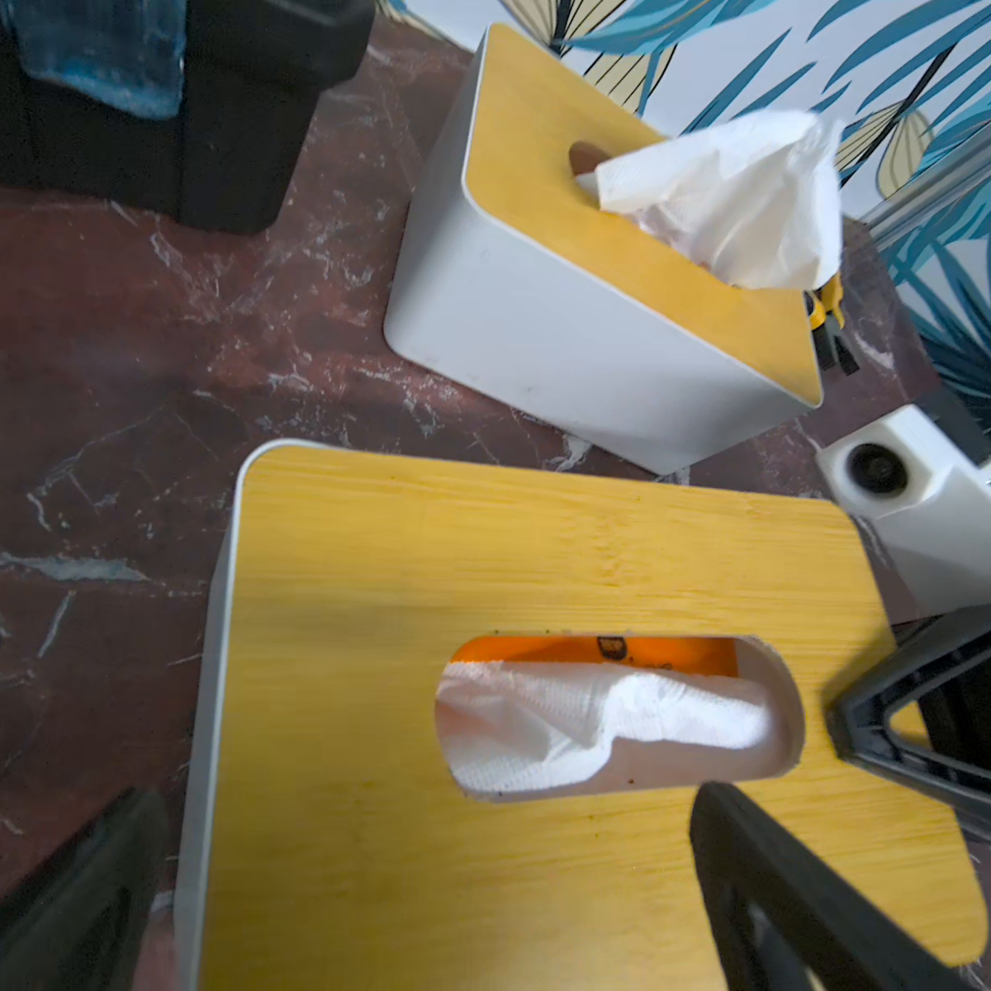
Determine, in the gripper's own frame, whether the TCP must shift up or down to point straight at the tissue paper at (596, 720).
down

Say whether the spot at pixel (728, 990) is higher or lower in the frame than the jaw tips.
lower

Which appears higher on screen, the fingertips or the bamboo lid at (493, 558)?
the bamboo lid at (493, 558)

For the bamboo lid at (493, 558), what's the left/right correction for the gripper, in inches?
right 0.7

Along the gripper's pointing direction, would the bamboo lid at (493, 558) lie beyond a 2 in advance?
yes

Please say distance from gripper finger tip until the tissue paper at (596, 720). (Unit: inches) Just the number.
2.6

